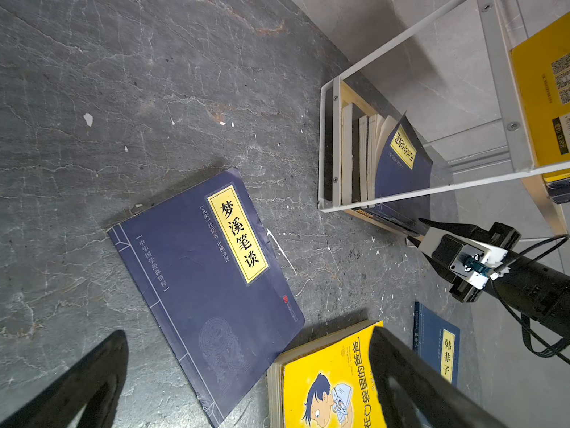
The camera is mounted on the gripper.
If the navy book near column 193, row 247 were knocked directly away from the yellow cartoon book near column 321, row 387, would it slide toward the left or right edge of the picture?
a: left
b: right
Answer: a: left
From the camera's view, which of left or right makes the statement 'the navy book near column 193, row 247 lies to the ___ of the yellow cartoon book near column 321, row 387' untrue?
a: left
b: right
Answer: b: right
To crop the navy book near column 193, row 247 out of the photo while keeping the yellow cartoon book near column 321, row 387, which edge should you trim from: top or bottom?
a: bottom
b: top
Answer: b: top
